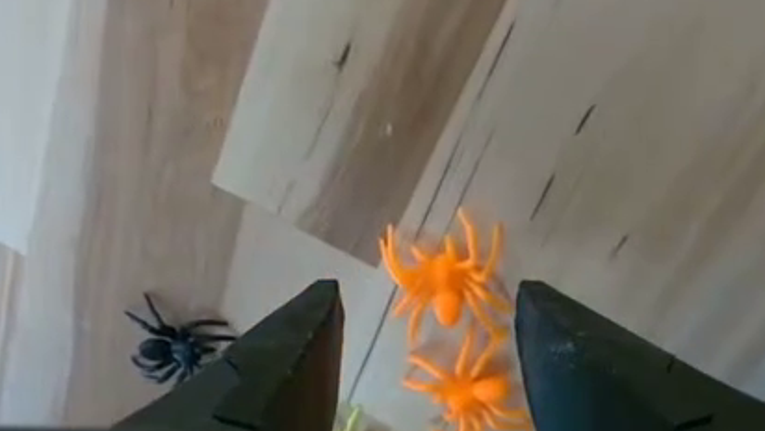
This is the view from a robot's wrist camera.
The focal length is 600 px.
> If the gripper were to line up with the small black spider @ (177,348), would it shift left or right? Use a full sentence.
Relative to the gripper, the small black spider @ (177,348) is on the left.
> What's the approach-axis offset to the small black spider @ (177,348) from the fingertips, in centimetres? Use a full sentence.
Measured along the approach axis, the fingertips are short of the small black spider @ (177,348) by 4.0 cm.
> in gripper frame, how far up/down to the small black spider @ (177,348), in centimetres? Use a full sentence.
The gripper's vertical error to the small black spider @ (177,348), expressed in its own frame, is 3.4 cm down.
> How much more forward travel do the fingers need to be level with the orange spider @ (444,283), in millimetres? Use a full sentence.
The orange spider @ (444,283) lies ahead of the gripper tips, along the gripper axis, by 23 mm.
